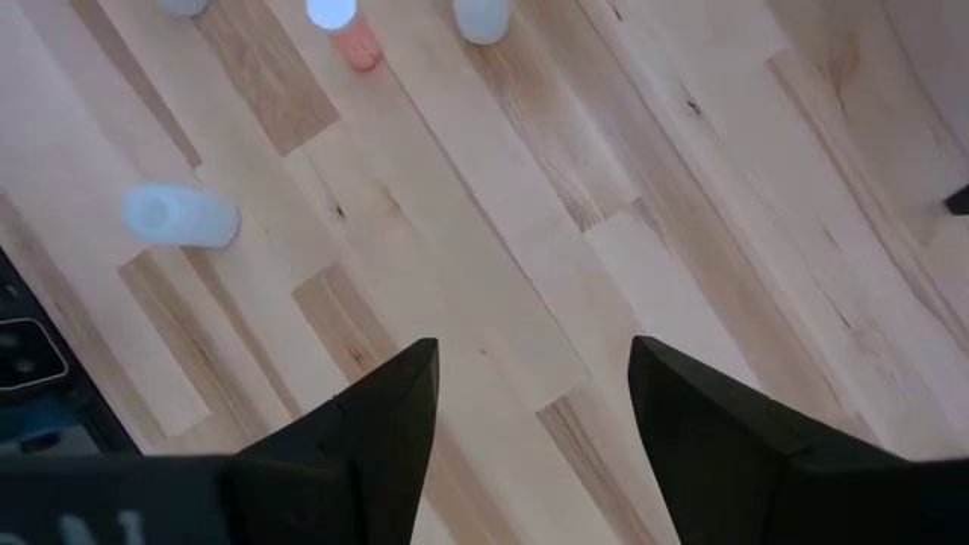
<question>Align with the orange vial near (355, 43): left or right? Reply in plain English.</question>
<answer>With respect to the fingers, the orange vial near (355, 43) is located on the left.</answer>
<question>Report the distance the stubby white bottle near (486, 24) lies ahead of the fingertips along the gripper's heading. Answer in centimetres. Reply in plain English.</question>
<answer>The remaining forward travel before the fingers are even with the stubby white bottle near (486, 24) is 22.3 centimetres.</answer>
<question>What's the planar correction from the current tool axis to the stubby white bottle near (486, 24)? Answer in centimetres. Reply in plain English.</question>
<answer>In the end effector's frame, pointing the fingers straight at the stubby white bottle near (486, 24) calls for a shift of 1.2 centimetres to the left and 9.3 centimetres up.</answer>
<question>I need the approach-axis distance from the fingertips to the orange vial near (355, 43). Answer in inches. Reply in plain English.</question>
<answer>In the pointing direction, the distance still to close between the jaws and the orange vial near (355, 43) is 8.2 inches.</answer>
